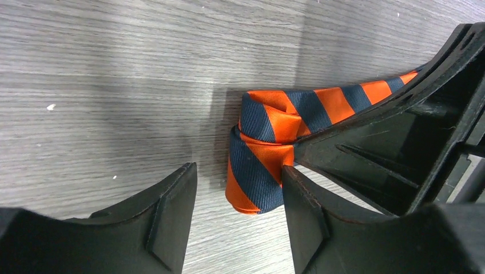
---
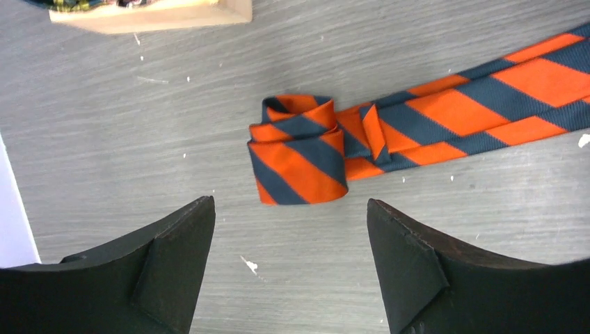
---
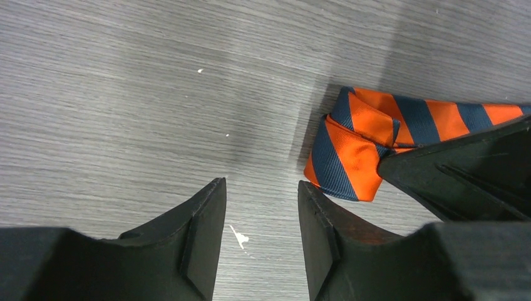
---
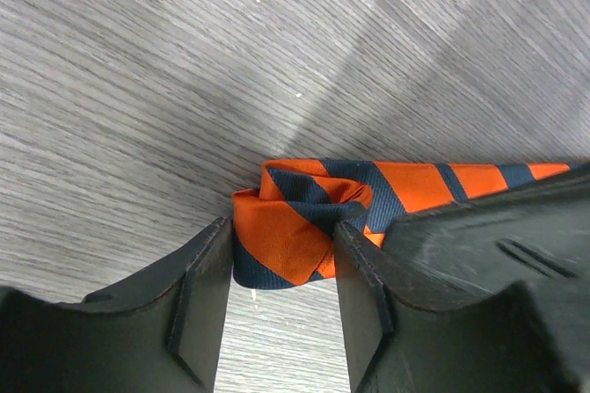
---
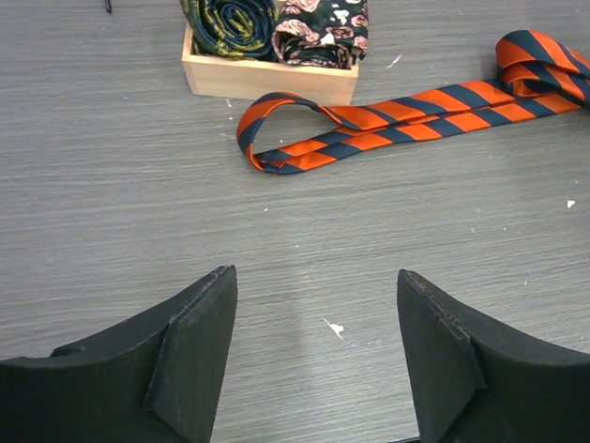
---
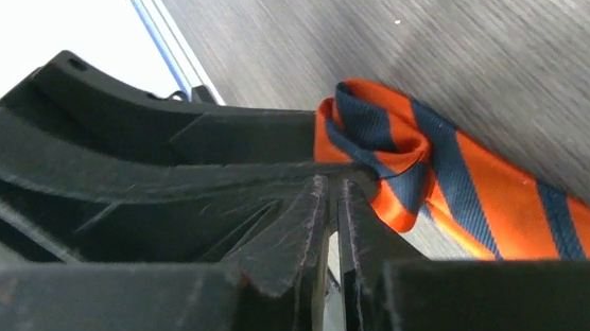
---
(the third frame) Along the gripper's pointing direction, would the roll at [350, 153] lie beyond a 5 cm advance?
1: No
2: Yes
1
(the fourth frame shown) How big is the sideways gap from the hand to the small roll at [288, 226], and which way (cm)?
0.3 cm right
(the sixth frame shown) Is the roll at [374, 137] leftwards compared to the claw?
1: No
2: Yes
1
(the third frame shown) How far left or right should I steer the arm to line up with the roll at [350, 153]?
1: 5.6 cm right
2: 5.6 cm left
1
